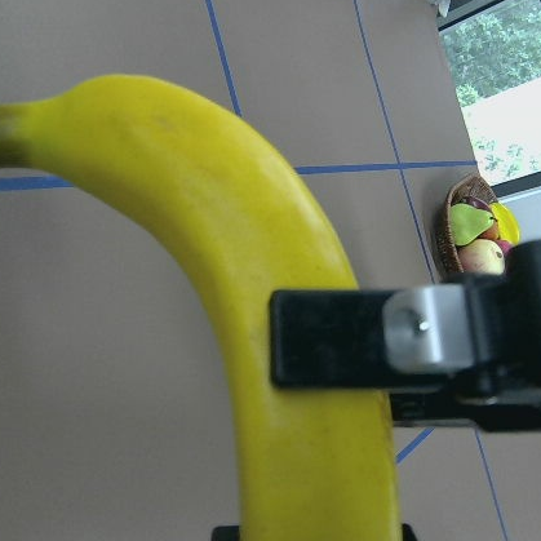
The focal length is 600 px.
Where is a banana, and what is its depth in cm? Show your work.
Pixel: (145, 143)
Endpoints: (62, 94), (398, 518)
Size in the image = √((398 - 62)² + (518 - 94)²) = 541 px
Physical size ≈ 14.4 cm
Depth = focal length × physical size / size in the image = 600 × 14.4 / 541 = 16.0 cm
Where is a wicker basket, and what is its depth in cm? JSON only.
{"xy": [471, 186], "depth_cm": 116.9}
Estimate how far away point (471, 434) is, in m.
0.985
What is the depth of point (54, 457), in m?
0.437
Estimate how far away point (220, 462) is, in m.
0.557
